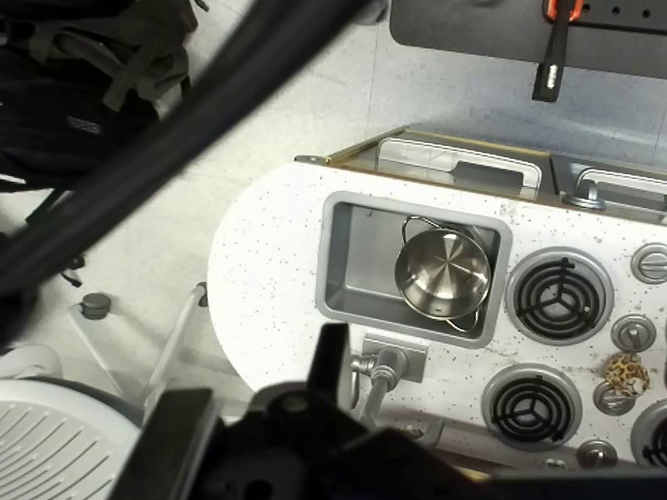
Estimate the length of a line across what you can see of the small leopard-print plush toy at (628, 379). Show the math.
Actual span ≈ 5.8 cm
Edge pixels: (615, 356), (638, 395)
Span in the image = sqrt((638 - 615)^2 + (395 - 356)^2) = 45 px
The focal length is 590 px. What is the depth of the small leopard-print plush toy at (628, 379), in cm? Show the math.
Depth = focal length * actual span / span in the image = 590 * 5.8 / 45 = 76.0 cm
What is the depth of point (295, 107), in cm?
134.2
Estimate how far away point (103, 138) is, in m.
1.22
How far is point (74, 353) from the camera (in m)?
1.60
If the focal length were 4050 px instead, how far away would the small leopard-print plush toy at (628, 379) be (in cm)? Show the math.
Depth = focal length * actual span / span in the image = 4050 * 5.8 / 45 = 522.0 cm
